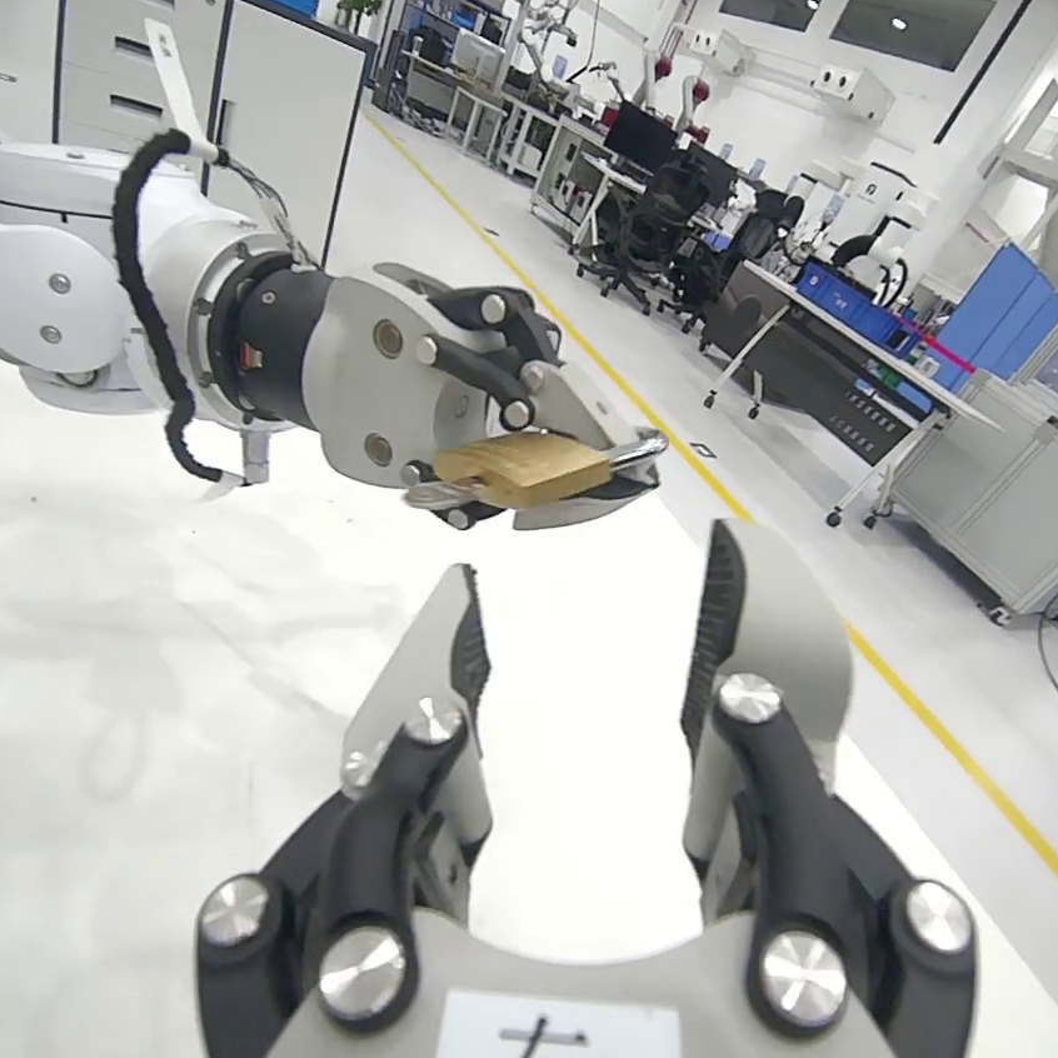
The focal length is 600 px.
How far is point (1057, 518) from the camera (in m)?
2.762
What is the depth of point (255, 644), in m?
0.342
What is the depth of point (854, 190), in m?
3.918
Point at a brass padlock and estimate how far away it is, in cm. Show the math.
Location: (517, 472)
Edges: (459, 483), (603, 452)
Apparent size = √((603 − 459)² + (483 − 452)²) = 147 px
Real size ≈ 4.2 cm
Depth = focal length × real size ÷ apparent size = 600 × 4.2 ÷ 147 = 17.1 cm
